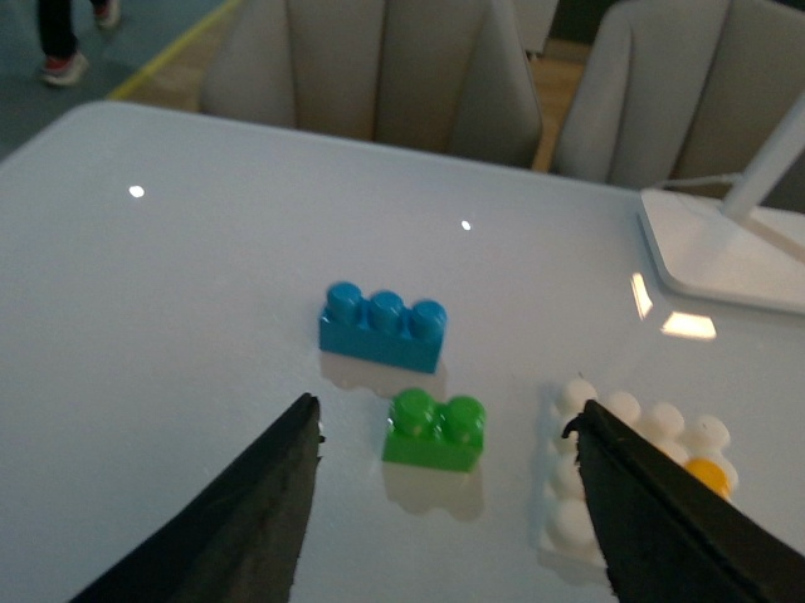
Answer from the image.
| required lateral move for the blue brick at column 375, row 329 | left |
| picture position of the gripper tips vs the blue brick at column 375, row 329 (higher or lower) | lower |
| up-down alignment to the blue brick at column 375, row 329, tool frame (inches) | 5 down |
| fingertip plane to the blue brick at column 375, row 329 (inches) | 9 |
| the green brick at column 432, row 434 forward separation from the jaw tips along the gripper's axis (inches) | 6 |
